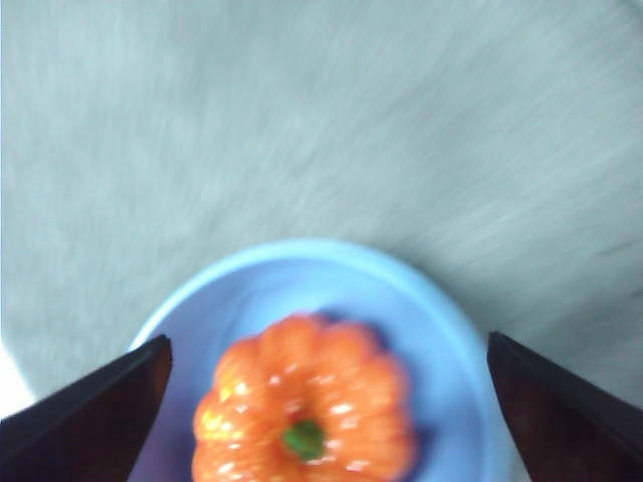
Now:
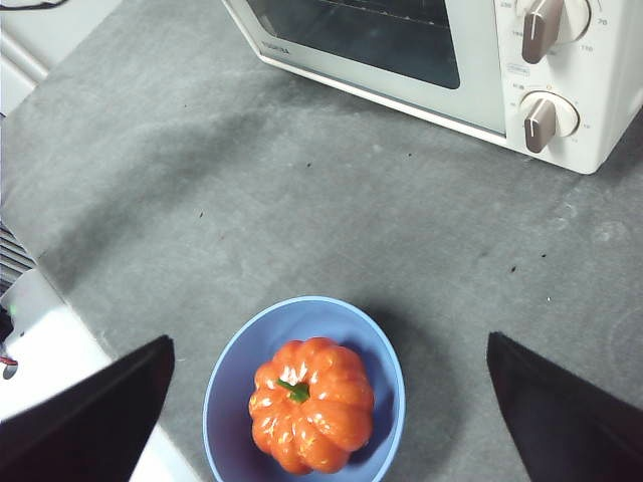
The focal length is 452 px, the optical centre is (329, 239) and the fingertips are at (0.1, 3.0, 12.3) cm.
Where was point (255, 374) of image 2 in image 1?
[215, 371]
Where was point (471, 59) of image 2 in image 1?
out of view
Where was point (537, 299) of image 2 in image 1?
out of view
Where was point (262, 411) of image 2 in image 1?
[225, 448]
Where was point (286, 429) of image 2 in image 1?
out of view
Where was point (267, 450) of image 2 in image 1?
out of view
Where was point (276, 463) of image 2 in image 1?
out of view
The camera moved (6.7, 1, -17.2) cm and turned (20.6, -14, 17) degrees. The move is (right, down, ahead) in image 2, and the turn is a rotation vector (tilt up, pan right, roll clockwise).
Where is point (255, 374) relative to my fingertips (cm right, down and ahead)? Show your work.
In image 1: (215, 371)
Lens distortion: small
Without the rotation = (215, 371) rotated by (-20.6, 14, -17) degrees = (394, 588)
Parallax in y = 588 - 374 = 214 px
Pixels from centre = 588 - 239 = 349 px
Depth = (focal length × move down - pixels from centre × move ahead) / parallax = (452 × 1 - 349 × (-17.2)) / 214 = (452 - (-6002.8)) / 214 = 6454.8 / 214 = 30.2 cm
Right of the camera = (x - centre x) × depth / focal length = (255 - 329) × 30.2 / 452 = -4.9 cm
Down from the camera = (y - centre y) × depth / focal length = (374 - 239) × 30.2 / 452 = 9.0 cm
From the fingertips = (right, down, depth) - fingertips = (-4.9, 9.0, 30.2) - (0.1, 3.0, 12.3) = (-5.0, 6.0, 17.9) cm
Between the fingers? no
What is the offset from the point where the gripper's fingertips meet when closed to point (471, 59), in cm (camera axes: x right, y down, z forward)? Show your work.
In image 1: out of view, so can't triangulate
Estimated depth ≈ 28.9 cm
Right of the camera = (x - centre x) × depth / focal length = (471 - 329) × 28.9 / 452 = 9.1 cm
Down from the camera = (y - centre y) × depth / focal length = (59 - 239) × 28.9 / 452 = -11.5 cm
From the fingertips = (right, down, depth) - fingertips = (9.1, -11.5, 28.9) - (0.1, 3.0, 12.3) = (9.0, -14.5, 16.6) cm
Between the fingers? no
